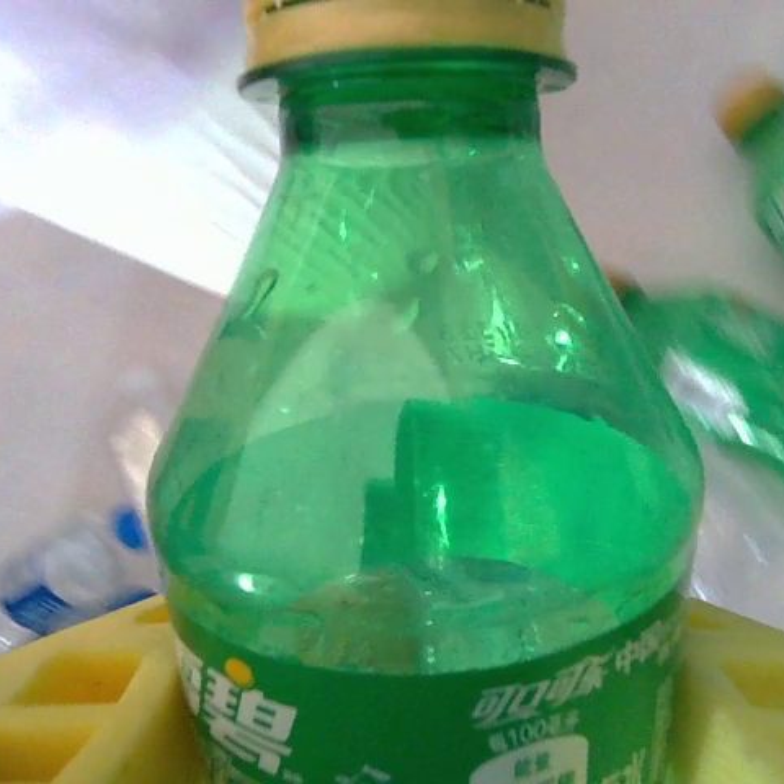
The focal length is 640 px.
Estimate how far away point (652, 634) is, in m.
0.061
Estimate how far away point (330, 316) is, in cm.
6.3
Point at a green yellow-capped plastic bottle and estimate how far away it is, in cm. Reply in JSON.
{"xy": [430, 410], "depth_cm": 5.8}
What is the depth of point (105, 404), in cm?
50.5
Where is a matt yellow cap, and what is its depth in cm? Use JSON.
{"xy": [397, 26], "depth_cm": 6.1}
